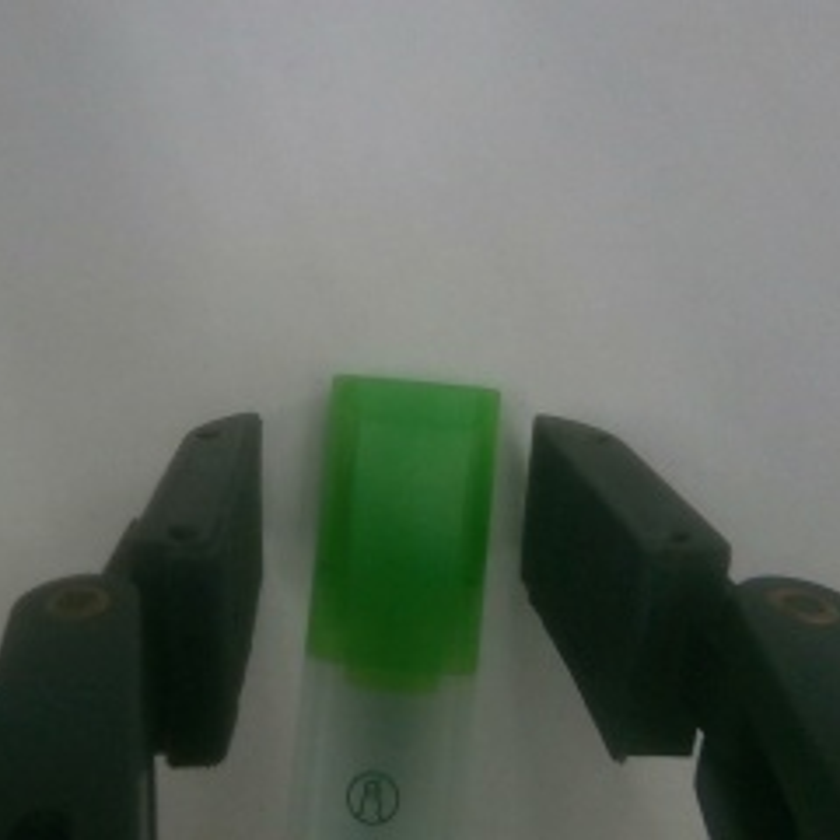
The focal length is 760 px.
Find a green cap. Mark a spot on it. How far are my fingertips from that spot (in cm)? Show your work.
Where the fingertips would meet: pixel (387, 479), depth ≈ 11.2 cm
Green cap: pixel (414, 428), depth ≈ 10.5 cm
Ahead = object depth − fingertip depth = 10.5 − 11.2 = -0.7 cm
Right of the fingertips ≈ 0.3 cm
Down from the fingertips ≈ -0.7 cm
Total distance = √(ahead² + right² + down²) = √((-0.7)² + 0.3² + (-0.7)²) = 1.0 cm
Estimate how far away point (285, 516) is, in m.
0.117
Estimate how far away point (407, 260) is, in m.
0.117
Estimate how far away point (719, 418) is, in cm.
11.5
